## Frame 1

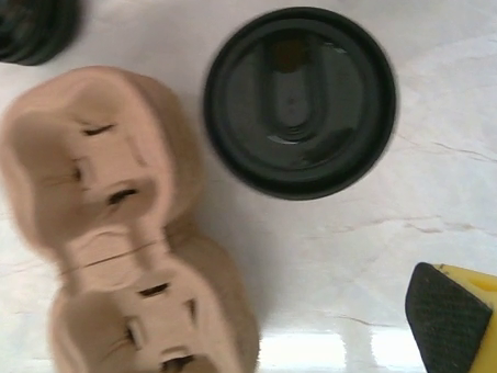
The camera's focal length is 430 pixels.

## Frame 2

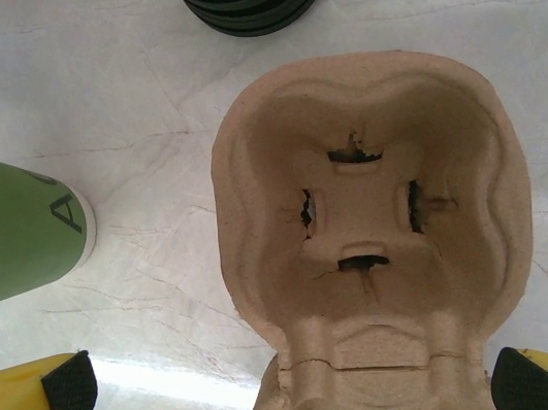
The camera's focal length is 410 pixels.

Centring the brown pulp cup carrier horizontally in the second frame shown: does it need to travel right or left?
left

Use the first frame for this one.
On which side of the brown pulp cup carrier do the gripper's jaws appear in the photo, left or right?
right

